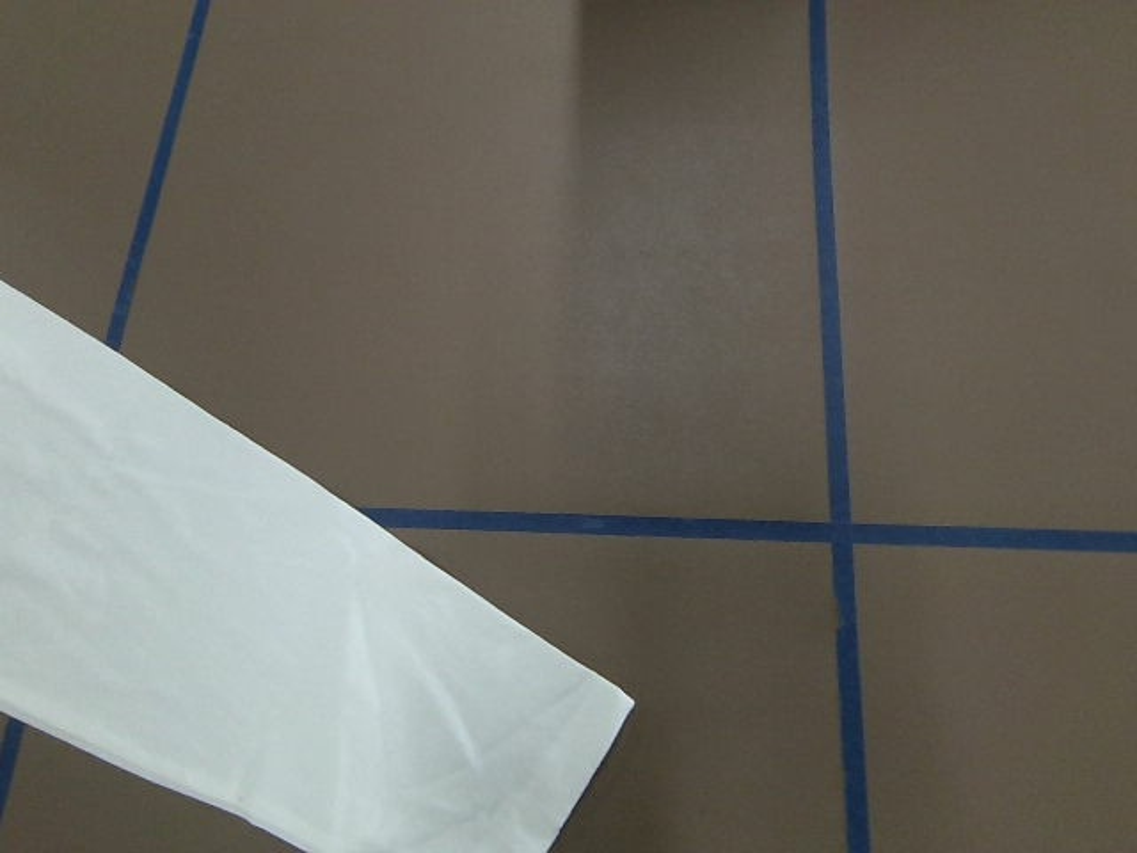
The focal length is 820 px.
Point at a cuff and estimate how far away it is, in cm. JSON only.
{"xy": [565, 743], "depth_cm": 37.6}
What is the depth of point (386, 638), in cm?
39.9
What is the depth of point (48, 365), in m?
0.463
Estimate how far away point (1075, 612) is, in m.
0.378
